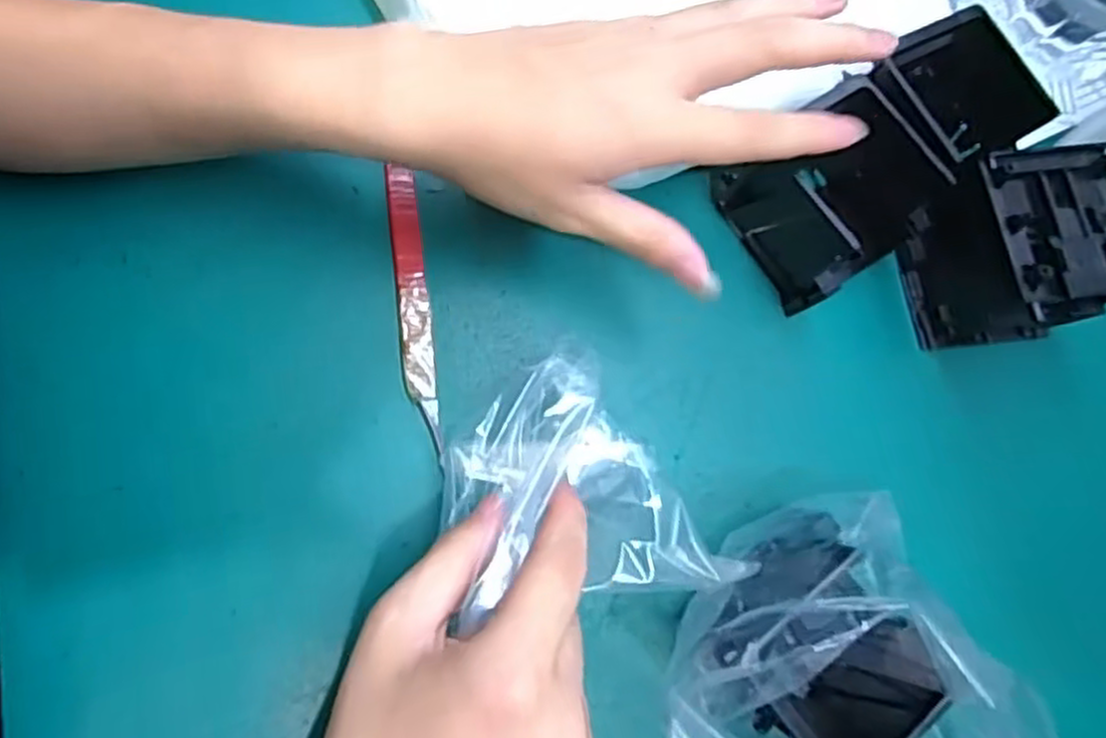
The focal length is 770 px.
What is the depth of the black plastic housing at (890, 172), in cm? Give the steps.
Opposite edges: (747, 252), (1020, 58)
Physical span ≈ 15.1 cm
Apparent span = √((1020 − 747)² + (252 − 58)²) = 335 px
Depth = focal length × physical span ÷ apparent span = 770 × 15.1 ÷ 335 = 34.7 cm
